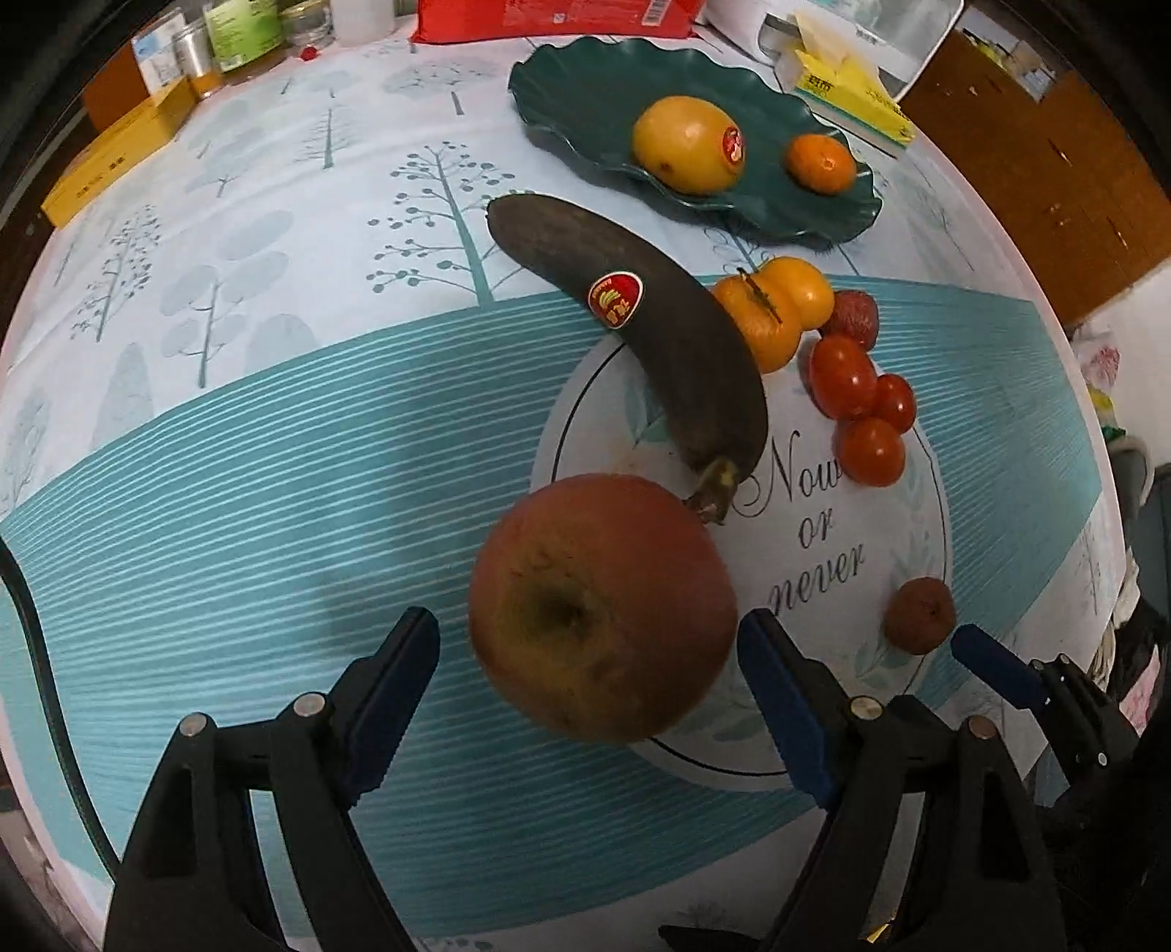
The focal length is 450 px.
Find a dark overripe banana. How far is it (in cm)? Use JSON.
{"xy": [697, 362], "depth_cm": 13.2}
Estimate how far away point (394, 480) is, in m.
0.141
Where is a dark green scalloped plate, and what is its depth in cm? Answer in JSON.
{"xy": [591, 120], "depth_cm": 19.2}
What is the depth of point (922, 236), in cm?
24.1
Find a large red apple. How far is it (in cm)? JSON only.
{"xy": [599, 600], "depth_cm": 8.8}
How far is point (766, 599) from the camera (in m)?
0.150
